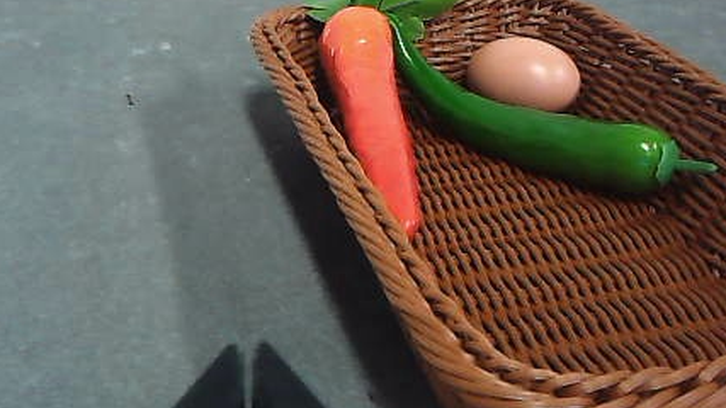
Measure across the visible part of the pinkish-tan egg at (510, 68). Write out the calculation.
Actual size: about 5.7 cm
Opposite edges: (471, 60), (579, 82)
Size in the image = sqrt((579 - 471)^2 + (82 - 60)^2) = 110 px
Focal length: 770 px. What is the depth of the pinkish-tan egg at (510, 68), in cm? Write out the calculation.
Depth = focal length * actual size / size in the image = 770 * 5.7 / 110 = 39.9 cm
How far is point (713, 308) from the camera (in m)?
0.299
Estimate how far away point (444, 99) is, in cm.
39.9
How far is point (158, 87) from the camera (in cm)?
49.2
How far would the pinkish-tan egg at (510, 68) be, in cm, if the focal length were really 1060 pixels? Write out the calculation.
Depth = focal length * actual size / size in the image = 1060 * 5.7 / 110 = 54.9 cm
